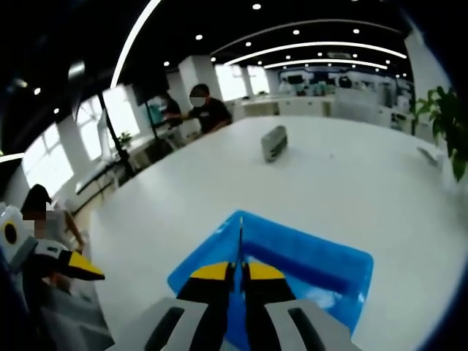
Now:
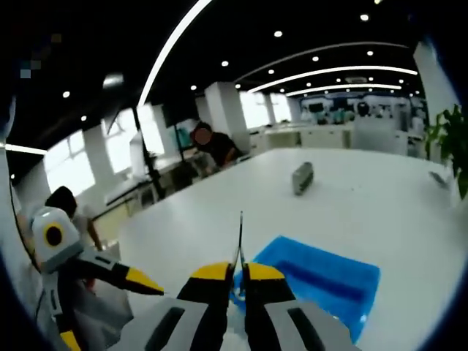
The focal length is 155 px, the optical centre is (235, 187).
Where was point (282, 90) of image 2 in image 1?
[260, 62]
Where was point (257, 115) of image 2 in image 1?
[234, 88]
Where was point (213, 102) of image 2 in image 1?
[187, 76]
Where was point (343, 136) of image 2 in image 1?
[323, 107]
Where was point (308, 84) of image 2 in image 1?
[288, 57]
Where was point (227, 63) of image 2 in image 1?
[201, 36]
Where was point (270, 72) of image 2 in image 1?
[248, 44]
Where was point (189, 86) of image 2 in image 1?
[161, 63]
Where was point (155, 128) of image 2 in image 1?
[129, 108]
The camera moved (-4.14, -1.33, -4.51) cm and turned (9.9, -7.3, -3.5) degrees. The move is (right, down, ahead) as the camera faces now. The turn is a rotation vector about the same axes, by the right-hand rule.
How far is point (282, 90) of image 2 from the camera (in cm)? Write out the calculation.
Match in image 1: (260, 62)
Lens distortion: too large to triangulate
Depth ≈ 503.8 cm
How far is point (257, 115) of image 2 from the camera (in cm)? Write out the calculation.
Match in image 1: (234, 88)
Lens distortion: too large to triangulate
Depth ≈ 496.4 cm
